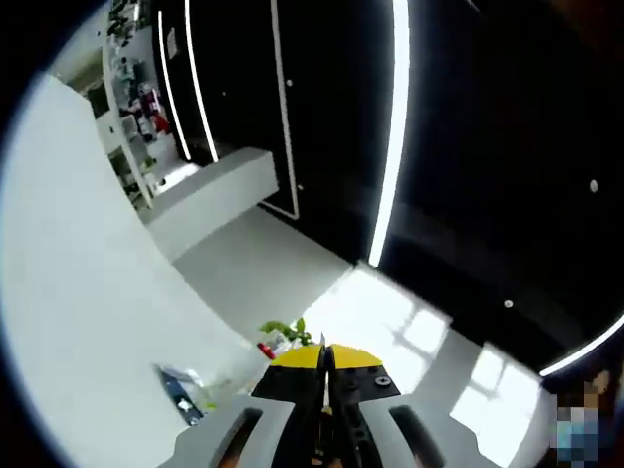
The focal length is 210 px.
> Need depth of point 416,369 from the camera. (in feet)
6.3
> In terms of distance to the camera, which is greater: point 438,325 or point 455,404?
point 438,325
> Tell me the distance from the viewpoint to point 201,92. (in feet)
10.9
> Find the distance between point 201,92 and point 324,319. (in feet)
16.2
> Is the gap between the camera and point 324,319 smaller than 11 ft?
Yes.
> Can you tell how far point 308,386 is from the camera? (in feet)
0.2
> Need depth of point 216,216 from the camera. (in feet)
8.9
